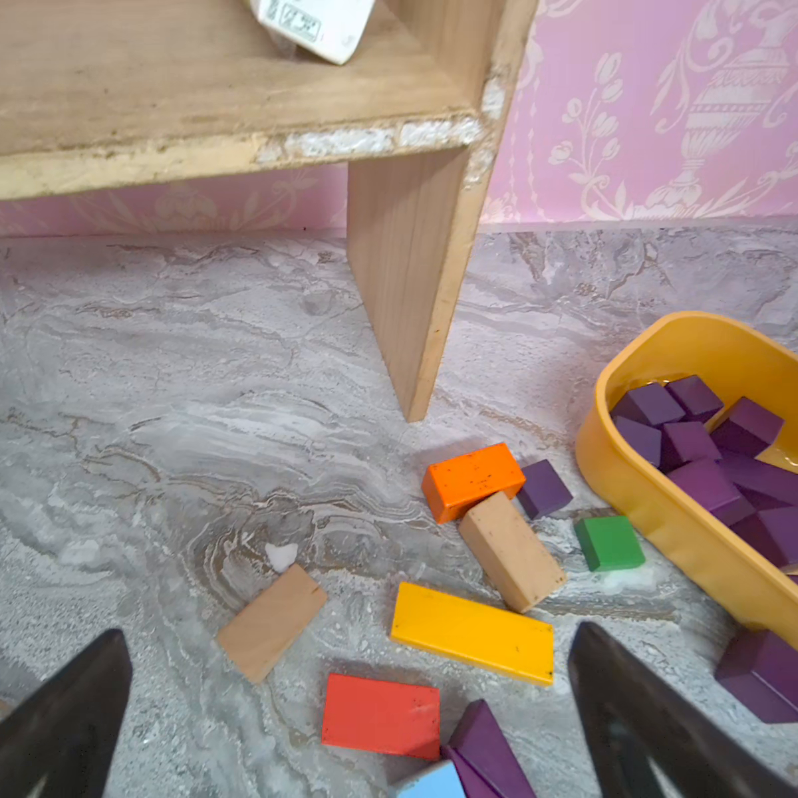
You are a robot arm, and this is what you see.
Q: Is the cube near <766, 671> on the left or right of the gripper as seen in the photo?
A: right
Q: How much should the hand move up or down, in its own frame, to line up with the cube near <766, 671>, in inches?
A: down by 5.6 inches
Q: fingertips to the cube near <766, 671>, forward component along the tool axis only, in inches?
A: 3.4 inches
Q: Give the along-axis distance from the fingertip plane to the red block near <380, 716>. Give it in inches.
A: 2.9 inches
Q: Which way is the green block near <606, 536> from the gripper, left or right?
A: right
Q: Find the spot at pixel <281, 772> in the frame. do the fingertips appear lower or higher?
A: higher
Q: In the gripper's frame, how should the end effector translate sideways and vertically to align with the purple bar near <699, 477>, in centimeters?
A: right by 22.5 centimeters / down by 8.9 centimeters
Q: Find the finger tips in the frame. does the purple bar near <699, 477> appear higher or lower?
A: higher
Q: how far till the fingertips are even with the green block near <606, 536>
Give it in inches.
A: 6.1 inches
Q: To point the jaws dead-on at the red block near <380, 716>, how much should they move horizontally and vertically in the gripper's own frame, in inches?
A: right by 0.6 inches / down by 6.2 inches
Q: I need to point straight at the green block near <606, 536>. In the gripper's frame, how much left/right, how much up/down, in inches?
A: right by 6.5 inches / down by 4.7 inches
